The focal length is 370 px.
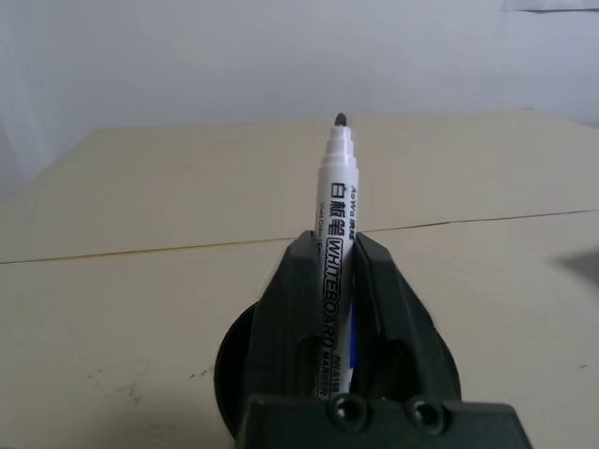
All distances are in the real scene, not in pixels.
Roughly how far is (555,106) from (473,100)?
0.889ft

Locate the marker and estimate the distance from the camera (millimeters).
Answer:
[337,215], 115 millimeters

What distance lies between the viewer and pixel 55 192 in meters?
0.543

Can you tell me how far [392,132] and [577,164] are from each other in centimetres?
31.9

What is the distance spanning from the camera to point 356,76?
3.012 feet

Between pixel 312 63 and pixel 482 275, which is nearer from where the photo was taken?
pixel 482 275

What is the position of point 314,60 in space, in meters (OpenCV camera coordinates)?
(0.037, -0.398, 0.885)

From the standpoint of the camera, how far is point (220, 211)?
467 millimetres

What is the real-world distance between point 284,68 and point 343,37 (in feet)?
0.518

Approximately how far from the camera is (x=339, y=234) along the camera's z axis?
0.115 m

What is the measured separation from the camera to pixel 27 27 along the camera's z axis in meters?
0.769

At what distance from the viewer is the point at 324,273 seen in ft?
0.379

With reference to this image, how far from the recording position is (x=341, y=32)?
87.4 centimetres

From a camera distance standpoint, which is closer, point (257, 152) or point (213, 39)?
point (257, 152)

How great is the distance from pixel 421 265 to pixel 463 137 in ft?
1.465

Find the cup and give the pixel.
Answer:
(235, 375)

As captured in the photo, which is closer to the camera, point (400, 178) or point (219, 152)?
point (400, 178)

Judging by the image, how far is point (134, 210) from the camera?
0.476 meters

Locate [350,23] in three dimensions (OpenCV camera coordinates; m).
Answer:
(0.121, -0.479, 0.871)
